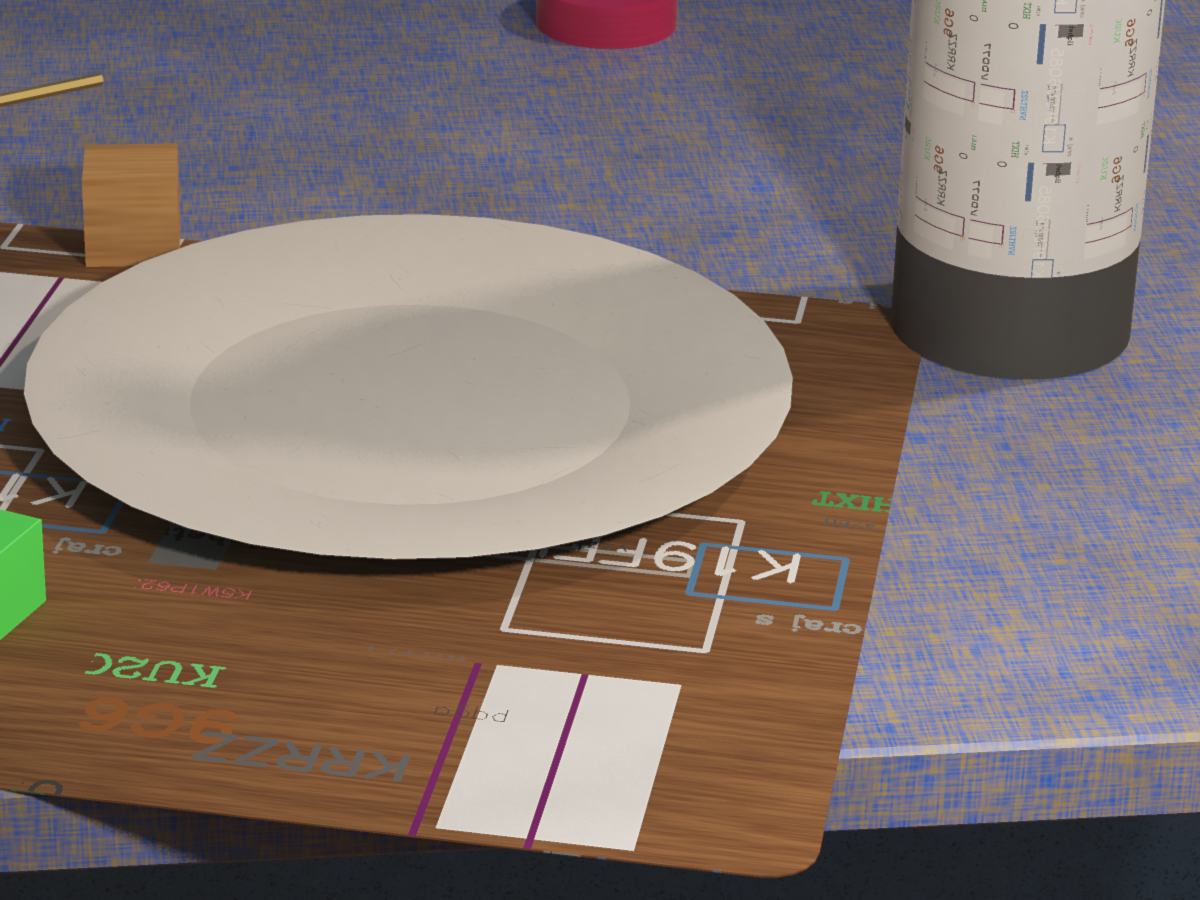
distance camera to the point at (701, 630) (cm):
113
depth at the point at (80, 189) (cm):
142
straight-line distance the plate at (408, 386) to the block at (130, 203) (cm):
15
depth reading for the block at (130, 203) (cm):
134
